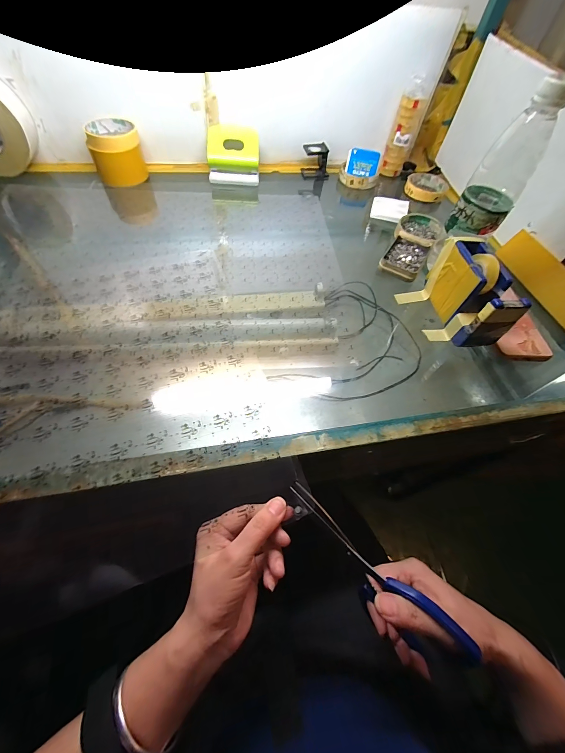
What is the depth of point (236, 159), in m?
0.536
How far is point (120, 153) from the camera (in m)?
0.493
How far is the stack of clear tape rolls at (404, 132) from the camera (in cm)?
59.9
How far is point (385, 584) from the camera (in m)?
0.238
